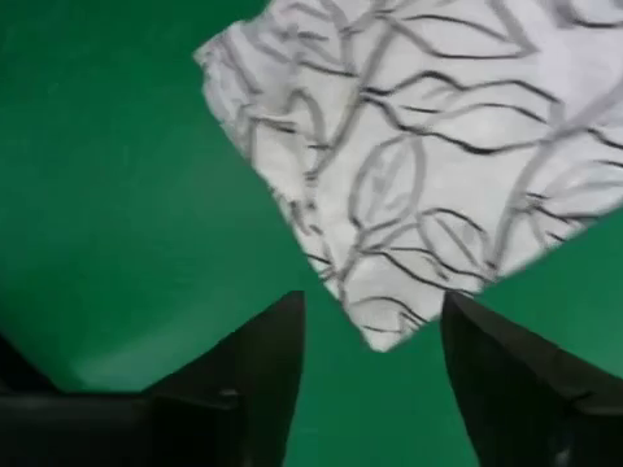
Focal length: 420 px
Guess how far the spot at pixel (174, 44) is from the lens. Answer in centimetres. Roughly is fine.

19 cm

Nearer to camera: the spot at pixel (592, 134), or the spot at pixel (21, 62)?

the spot at pixel (592, 134)

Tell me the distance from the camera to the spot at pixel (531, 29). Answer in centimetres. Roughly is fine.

16 cm

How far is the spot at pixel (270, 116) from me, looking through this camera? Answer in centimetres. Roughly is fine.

18 cm

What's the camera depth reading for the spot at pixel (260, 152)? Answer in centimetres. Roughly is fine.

19 cm

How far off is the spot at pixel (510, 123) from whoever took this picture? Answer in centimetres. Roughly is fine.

16 cm

